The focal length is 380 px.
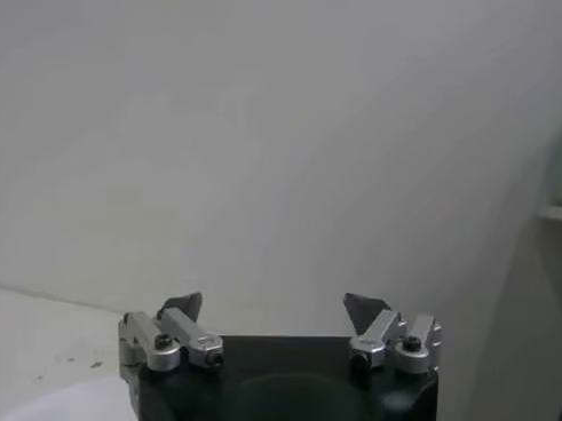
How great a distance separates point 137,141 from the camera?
0.534 m

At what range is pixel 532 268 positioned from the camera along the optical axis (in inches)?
22.64

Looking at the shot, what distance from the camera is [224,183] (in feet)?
1.786

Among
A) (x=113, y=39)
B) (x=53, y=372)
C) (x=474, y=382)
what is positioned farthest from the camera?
(x=474, y=382)

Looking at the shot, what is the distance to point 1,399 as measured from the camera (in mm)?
324

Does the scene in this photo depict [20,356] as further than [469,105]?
No

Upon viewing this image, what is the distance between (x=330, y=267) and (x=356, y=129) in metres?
0.203

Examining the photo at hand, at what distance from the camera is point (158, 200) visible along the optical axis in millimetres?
542

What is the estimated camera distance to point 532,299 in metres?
0.579

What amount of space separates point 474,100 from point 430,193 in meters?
0.146

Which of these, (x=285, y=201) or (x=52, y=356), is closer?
(x=52, y=356)

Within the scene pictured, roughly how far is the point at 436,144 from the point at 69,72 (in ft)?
1.778

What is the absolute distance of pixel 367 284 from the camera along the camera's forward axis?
0.565 meters

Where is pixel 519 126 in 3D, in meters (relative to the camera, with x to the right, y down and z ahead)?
(0.340, -0.121, 0.556)

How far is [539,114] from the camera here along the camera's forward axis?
0.556m

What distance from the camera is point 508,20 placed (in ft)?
1.783

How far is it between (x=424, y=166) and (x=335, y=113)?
149 millimetres

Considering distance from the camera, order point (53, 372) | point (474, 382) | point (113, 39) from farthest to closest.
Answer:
1. point (474, 382)
2. point (113, 39)
3. point (53, 372)

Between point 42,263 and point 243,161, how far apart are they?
33.8 centimetres

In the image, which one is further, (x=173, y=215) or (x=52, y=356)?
(x=173, y=215)

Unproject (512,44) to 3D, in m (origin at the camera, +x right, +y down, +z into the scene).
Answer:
(0.325, -0.234, 0.546)

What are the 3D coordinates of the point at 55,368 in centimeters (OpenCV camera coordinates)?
(-24.5, 17.2, 38.8)

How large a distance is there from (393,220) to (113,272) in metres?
0.422
